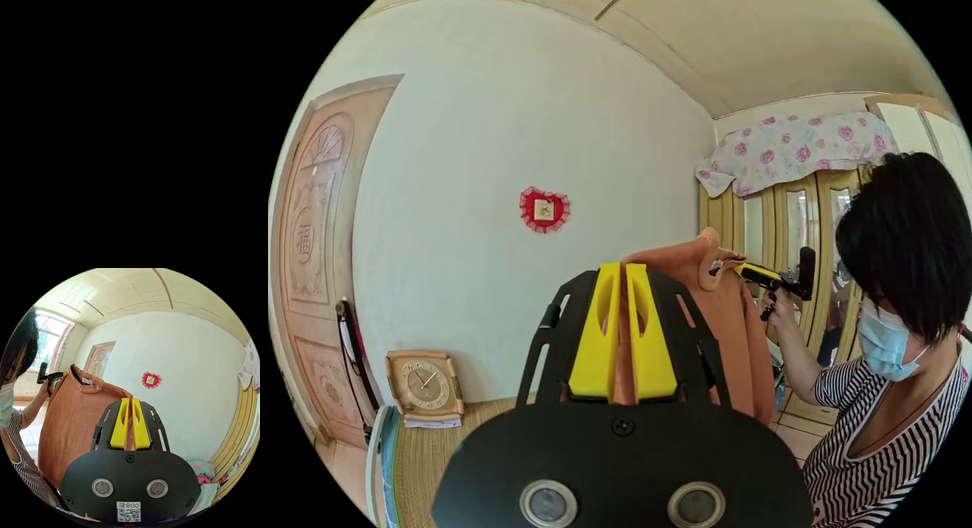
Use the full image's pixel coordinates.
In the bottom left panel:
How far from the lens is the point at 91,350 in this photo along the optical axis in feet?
7.636

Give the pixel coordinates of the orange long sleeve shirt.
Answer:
(73,420)

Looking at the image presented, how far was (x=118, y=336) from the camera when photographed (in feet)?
5.847

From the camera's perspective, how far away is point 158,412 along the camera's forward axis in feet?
4.153
